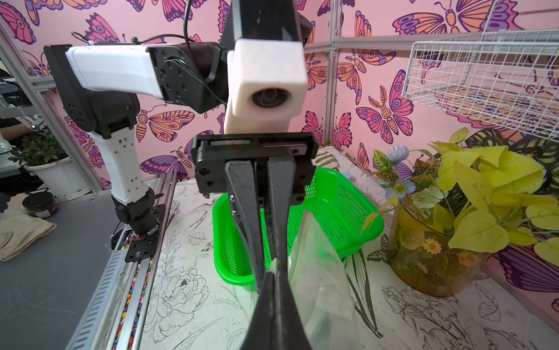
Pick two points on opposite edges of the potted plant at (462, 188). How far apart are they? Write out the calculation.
Physical span ≈ 27.4 cm
Edges: (462, 129), (462, 288)
Apparent span = 288 - 129 = 159 px
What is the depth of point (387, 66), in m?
0.600
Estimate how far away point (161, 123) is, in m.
0.773
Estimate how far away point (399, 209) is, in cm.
39.1
